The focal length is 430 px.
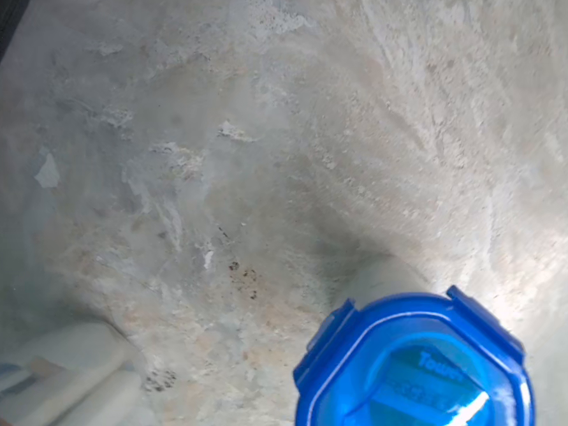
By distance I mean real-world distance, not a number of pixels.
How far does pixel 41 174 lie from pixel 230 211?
0.122 metres

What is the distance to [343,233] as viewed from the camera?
289 mm

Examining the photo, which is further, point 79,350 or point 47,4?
point 47,4

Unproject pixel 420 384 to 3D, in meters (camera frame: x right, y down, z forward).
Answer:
(0.048, 0.056, 0.142)

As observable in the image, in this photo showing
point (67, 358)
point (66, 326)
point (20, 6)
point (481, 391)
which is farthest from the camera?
point (66, 326)

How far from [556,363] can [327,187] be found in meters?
0.201

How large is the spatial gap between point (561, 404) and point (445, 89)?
0.226 meters

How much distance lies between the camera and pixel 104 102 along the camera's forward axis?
311mm

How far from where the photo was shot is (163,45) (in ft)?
0.991

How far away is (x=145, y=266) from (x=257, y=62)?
146mm

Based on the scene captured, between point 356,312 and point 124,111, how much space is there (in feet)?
0.732

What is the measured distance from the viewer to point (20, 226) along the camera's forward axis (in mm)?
326

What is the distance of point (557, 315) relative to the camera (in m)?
0.268

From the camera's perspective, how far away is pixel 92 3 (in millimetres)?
308

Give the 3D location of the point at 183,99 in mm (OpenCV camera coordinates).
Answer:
(-61, -69, 302)

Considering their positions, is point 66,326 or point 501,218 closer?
point 501,218

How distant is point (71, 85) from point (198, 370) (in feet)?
0.632

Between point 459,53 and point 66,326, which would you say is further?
point 66,326

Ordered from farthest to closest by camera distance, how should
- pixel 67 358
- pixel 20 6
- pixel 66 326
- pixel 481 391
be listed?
pixel 66 326, pixel 20 6, pixel 67 358, pixel 481 391

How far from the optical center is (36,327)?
0.330 m

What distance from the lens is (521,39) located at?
261 mm

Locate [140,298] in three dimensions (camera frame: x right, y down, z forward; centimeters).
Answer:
(-9.0, 5.4, 31.6)

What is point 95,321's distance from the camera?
322 millimetres
